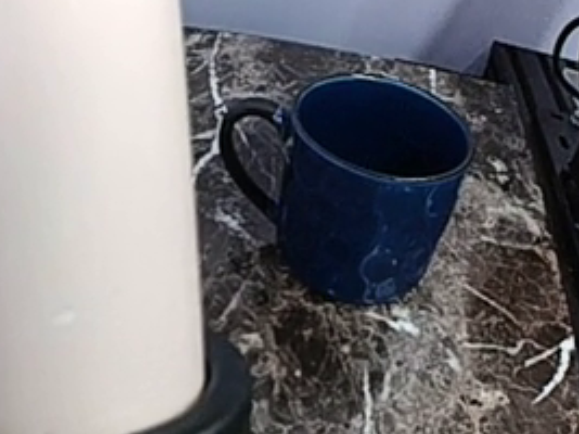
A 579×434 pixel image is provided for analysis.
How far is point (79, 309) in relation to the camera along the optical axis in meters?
0.072

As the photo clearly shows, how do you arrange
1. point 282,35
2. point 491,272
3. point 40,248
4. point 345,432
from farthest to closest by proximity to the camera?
point 282,35 > point 491,272 > point 345,432 > point 40,248

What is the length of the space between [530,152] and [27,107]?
49.3 cm

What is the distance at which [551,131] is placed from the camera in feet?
1.735

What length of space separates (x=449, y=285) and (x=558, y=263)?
3.28 inches

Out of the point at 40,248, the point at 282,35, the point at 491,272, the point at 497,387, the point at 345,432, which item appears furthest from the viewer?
the point at 282,35

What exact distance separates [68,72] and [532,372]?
34.2 centimetres

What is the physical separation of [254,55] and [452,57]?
0.206 meters

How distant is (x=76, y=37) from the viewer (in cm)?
6.5

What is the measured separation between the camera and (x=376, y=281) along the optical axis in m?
0.364

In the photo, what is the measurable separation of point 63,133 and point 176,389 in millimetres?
32

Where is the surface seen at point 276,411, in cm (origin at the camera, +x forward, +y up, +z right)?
(32.1, -8.5, -0.5)

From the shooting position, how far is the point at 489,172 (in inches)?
19.22

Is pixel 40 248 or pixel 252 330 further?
pixel 252 330

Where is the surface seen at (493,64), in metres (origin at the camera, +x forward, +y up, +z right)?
(0.643, 0.137, 0.183)

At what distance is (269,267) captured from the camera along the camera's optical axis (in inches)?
15.20

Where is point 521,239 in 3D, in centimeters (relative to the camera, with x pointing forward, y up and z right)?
(44.0, -1.0, 14.1)

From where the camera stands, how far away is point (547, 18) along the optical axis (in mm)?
634

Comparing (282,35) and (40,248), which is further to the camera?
(282,35)

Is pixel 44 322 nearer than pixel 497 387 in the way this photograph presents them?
Yes

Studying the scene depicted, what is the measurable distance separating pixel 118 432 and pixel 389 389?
27.7cm

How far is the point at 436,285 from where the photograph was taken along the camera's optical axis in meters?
0.398

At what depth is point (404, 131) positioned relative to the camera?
0.389 meters
